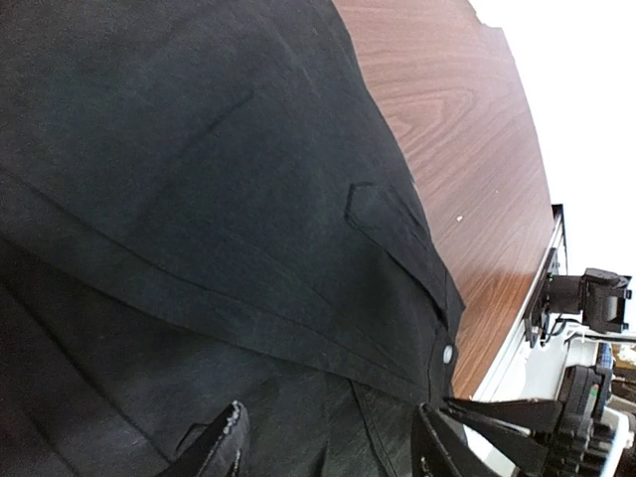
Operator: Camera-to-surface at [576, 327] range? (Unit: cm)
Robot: 61.6 cm from the camera.
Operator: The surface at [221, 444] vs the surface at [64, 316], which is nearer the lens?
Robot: The surface at [221, 444] is closest.
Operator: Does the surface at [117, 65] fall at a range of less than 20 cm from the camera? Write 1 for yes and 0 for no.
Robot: 1
